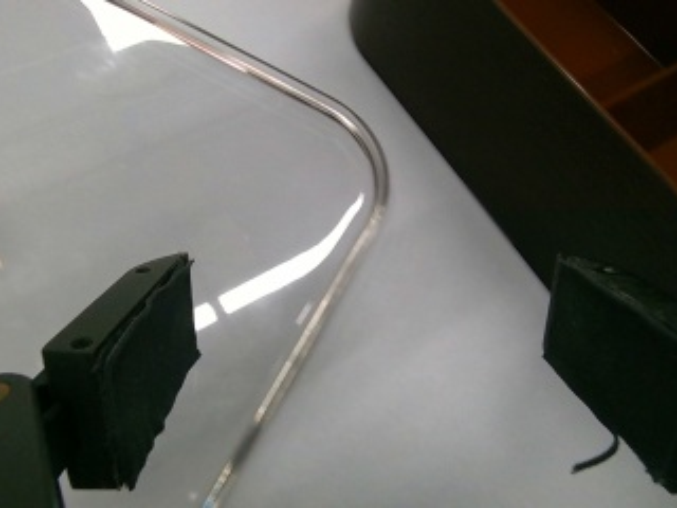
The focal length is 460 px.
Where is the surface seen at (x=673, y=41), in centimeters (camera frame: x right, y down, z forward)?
(15.7, -9.9, 21.6)

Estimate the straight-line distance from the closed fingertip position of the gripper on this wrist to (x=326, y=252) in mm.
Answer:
55

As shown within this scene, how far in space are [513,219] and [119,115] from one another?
0.509 ft

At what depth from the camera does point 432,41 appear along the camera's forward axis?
164mm

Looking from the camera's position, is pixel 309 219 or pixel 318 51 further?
pixel 318 51

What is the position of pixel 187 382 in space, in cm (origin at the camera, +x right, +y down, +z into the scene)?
(-4.8, 4.0, 14.4)

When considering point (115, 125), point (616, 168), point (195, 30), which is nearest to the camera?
point (616, 168)

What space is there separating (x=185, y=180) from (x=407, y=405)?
0.11m

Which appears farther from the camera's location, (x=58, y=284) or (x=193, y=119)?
(x=193, y=119)

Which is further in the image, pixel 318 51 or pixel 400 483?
pixel 318 51

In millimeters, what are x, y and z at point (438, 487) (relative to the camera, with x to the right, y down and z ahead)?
(31, 73, 142)

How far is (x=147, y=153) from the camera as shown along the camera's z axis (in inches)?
6.76

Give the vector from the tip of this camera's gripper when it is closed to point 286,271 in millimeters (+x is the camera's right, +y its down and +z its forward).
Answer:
(-26, -1, 48)

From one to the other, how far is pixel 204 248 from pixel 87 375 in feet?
0.34

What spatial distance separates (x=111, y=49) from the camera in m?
0.19

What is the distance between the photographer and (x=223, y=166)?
17.4cm

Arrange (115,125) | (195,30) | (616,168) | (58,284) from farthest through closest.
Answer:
(195,30), (115,125), (58,284), (616,168)

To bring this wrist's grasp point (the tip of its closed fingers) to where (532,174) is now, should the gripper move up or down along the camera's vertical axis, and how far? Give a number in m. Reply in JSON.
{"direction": "up", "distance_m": 0.034}

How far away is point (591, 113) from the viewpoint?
4.88 inches

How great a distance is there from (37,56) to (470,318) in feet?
0.65

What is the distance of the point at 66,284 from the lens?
15.0 cm

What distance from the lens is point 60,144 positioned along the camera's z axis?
16.8 centimetres

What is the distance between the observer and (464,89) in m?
0.16

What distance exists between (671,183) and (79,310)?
174mm

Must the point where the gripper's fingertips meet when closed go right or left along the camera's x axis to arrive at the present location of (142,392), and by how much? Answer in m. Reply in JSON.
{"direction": "left", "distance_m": 0.039}

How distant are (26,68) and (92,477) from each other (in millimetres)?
179

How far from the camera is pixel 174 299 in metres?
0.08
